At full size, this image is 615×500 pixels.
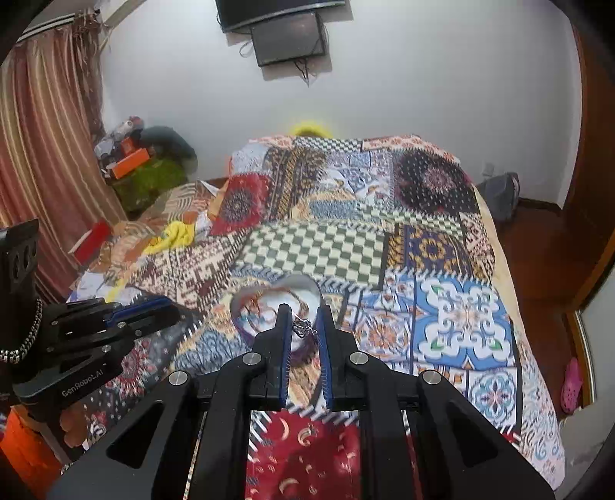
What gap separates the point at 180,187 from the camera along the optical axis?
3.615ft

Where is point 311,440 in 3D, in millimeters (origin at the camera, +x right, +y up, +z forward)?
(9, -150, 149)

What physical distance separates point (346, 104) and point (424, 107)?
46.7 cm

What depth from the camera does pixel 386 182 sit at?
0.606 metres

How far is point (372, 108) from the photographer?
3.770 feet

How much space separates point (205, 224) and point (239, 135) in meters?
1.015

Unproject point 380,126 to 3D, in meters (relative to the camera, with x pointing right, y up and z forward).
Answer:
(0.481, 0.764, 1.216)

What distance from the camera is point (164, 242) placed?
2.021ft

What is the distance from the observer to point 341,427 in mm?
156

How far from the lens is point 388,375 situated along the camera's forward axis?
0.225 ft

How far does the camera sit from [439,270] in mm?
282

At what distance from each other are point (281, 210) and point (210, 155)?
1311 mm

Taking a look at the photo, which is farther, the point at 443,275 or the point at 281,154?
the point at 281,154

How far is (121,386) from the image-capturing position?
207 mm

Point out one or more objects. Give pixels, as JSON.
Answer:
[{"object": "pendant", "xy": [303, 327]}]

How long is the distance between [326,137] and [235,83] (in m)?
0.696

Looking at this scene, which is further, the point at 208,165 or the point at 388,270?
the point at 208,165

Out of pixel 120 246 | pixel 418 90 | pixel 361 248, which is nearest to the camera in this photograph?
pixel 361 248
